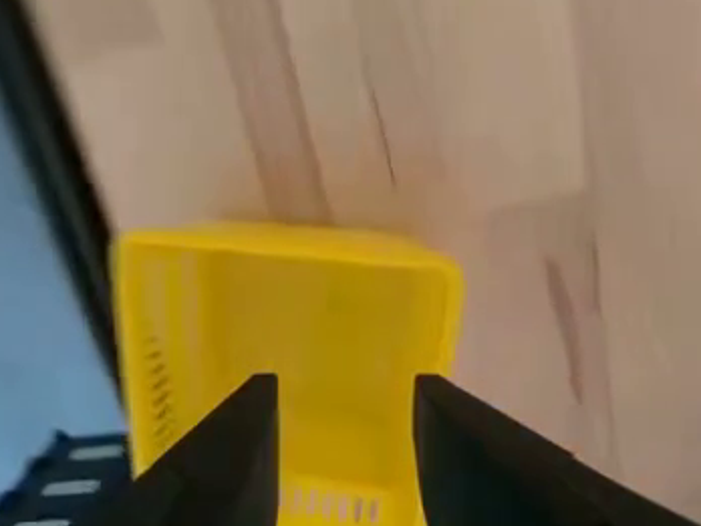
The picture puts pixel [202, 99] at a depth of 26 cm.
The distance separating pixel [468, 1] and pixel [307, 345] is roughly 15 cm.
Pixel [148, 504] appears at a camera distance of 6 cm.
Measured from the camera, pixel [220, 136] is 27 cm away.
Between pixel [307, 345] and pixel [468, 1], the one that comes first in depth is pixel [468, 1].
